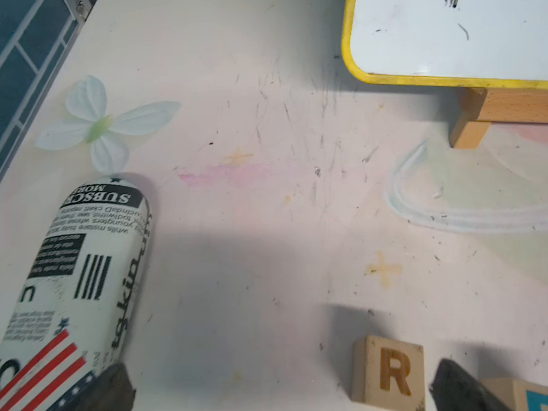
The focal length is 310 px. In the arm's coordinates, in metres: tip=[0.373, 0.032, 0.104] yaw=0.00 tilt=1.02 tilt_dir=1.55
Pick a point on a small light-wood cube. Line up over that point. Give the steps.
Small light-wood cube: pixel (387, 362)
Going straight down, the gripper lands at: (276, 379)
Error right in the picture ~ 0.055 m
Error up in the picture ~ 0.006 m
Picture right, in the arm's axes = (cos(yaw), sin(yaw)) = (cos(0.00), sin(0.00)) = (1.000, 0.000)
Picture up, in the arm's axes = (-sin(yaw), cos(yaw)) = (0.000, 1.000)
Move = error right * picture right + error up * picture up = 0.055 * (1.000, 0.000) + 0.006 * (0.000, 1.000) = (0.055, 0.006) m
Target = tip + move = (0.373, 0.032) + (0.055, 0.006) = (0.428, 0.038) m
Length of the move = sqrt(0.055**2 + 0.006**2) = 0.055 m
Already lined up (within 0.02 m)? 0.055 >= 0.02, so no
